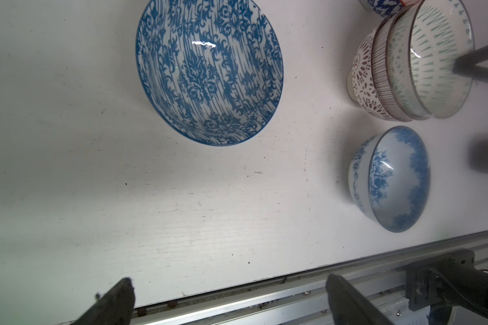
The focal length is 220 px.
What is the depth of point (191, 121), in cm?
19.4
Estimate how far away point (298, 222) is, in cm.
26.9
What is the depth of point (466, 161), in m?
0.418
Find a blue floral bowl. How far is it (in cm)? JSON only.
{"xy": [208, 48], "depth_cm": 20.5}
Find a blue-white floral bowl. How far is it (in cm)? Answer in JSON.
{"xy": [390, 164], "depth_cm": 30.1}
